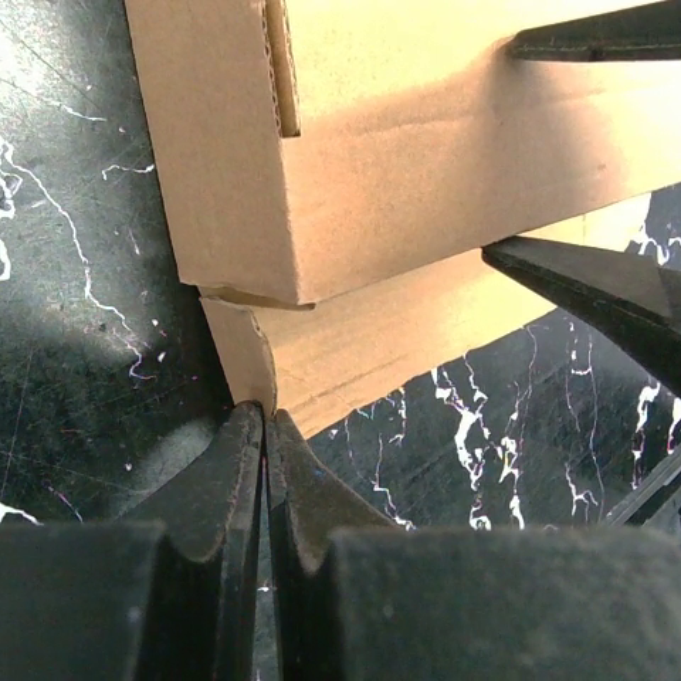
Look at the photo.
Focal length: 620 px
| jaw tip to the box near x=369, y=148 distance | 67 mm |
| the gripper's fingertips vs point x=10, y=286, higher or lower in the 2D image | lower |
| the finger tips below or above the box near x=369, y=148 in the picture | below |
